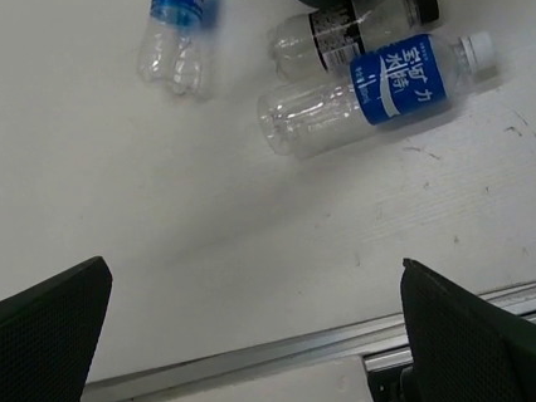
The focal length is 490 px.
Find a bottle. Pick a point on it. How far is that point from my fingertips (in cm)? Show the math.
Where the fingertips would meet: at (253, 268), depth ≈ 14.9 cm
Bottle: at (312, 117), depth ≈ 50.2 cm
Ahead = object depth - fingertip depth = 50.2 - 14.9 = 35.3 cm
Right of the fingertips ≈ 4.5 cm
Down from the fingertips ≈ -11.5 cm
Straight-line distance = sqrt(ahead^2 + right^2 + down^2) = sqrt(35.3^2 + 4.5^2 + (-11.5)^2) = 37.4 cm
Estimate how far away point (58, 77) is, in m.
0.67
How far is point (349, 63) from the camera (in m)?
0.46
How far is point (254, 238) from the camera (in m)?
0.52
